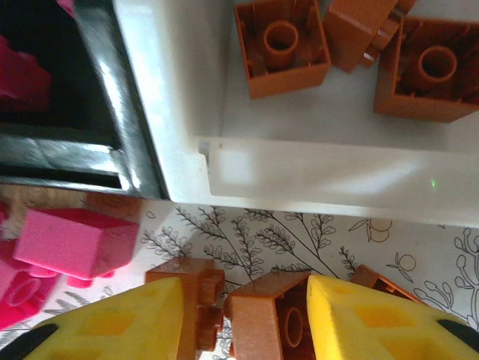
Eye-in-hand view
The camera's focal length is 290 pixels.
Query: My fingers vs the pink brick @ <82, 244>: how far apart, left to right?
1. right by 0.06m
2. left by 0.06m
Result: 2
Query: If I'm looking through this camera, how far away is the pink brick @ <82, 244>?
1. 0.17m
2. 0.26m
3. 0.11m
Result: 3
